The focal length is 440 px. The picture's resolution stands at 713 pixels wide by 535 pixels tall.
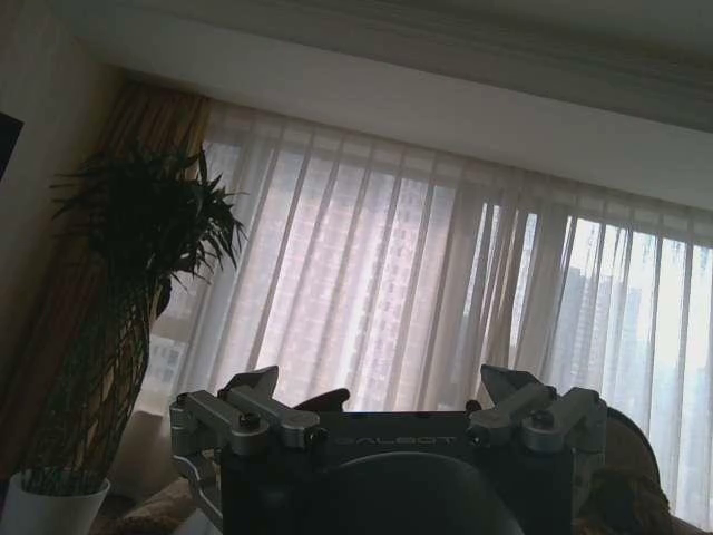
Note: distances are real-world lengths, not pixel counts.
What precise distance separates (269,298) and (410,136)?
47.36 inches

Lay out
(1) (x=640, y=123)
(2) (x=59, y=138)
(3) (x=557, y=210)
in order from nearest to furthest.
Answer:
(1) (x=640, y=123)
(2) (x=59, y=138)
(3) (x=557, y=210)

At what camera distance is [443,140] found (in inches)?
93.89

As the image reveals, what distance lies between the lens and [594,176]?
2372 millimetres

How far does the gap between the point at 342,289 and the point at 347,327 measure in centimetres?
21.7

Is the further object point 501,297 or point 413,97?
point 501,297

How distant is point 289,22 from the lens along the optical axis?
1823 millimetres

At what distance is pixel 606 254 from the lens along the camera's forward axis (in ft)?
8.539

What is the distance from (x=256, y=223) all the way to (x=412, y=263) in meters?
0.940

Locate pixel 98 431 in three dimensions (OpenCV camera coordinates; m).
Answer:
(-1.307, 0.800, 2.196)

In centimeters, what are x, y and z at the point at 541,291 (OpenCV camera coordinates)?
(107.1, 10.7, 255.2)

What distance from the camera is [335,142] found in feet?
8.768

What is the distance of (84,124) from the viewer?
92.03 inches

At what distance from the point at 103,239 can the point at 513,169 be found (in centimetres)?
221.9

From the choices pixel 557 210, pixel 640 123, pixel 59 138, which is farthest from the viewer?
pixel 557 210

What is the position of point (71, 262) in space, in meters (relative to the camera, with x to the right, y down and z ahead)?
(-1.534, -0.057, 2.338)

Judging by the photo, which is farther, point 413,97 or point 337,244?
point 337,244

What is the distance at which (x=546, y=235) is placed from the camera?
8.584 feet

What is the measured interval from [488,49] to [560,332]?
5.189ft

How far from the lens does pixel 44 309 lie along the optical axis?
89.57 inches

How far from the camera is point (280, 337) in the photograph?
245.6cm

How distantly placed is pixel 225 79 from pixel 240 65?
8.48 inches
